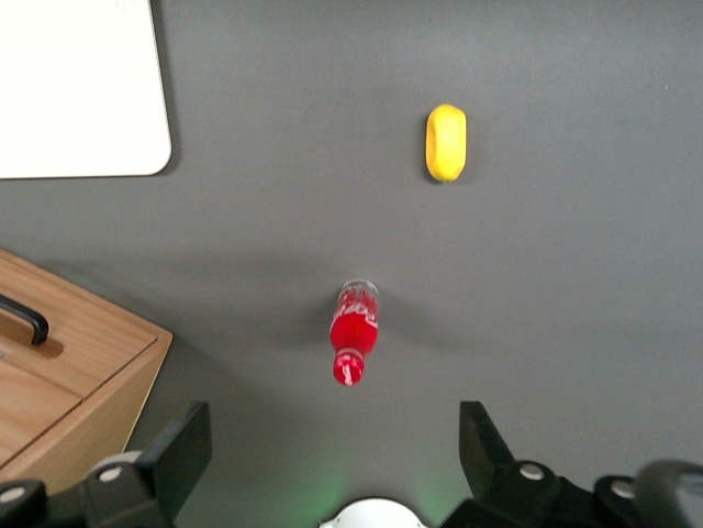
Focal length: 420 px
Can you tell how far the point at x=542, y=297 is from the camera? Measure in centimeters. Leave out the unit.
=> 55
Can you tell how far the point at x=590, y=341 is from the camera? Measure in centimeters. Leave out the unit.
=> 57
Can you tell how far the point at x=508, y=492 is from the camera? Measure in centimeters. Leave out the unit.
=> 9
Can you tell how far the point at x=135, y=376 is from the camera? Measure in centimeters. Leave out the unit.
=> 50
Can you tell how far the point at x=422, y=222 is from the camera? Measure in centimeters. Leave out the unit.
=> 53
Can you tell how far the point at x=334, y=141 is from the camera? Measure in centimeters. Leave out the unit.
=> 51
